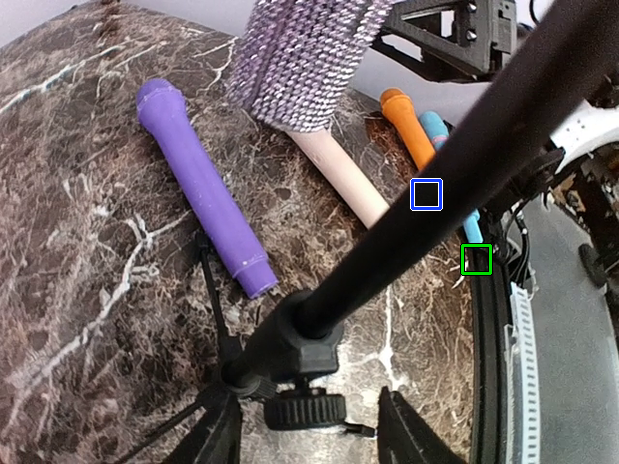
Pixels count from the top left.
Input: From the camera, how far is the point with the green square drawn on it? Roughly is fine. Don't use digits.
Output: Three hundred eighty-five millimetres.
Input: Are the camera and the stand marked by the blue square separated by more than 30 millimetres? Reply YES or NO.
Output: YES.
